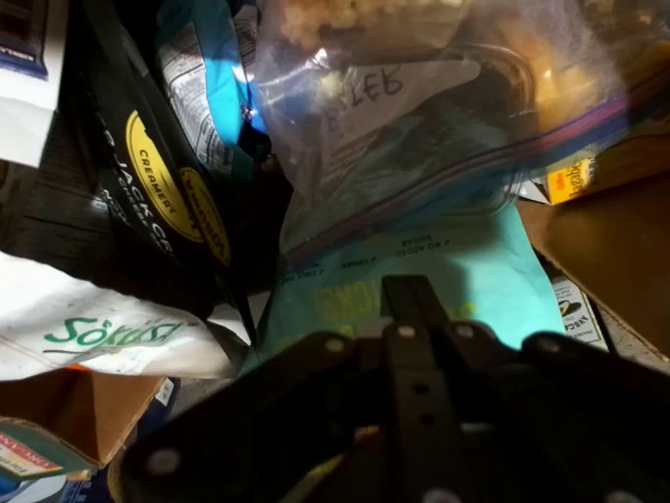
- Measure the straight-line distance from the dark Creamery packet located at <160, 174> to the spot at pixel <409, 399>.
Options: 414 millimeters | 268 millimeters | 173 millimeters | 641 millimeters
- 268 millimeters
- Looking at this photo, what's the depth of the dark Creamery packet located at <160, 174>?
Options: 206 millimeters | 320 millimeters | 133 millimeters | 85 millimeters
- 320 millimeters
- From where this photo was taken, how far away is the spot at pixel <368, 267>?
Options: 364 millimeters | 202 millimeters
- 364 millimeters
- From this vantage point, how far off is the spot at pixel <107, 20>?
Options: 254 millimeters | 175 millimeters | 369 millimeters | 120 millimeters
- 254 millimeters
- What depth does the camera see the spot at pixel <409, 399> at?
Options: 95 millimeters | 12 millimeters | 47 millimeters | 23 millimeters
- 95 millimeters
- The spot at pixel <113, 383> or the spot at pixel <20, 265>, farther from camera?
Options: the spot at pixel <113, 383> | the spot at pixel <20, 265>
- the spot at pixel <113, 383>
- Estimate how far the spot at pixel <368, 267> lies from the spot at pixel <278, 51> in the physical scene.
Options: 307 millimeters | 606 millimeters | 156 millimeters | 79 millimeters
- 156 millimeters
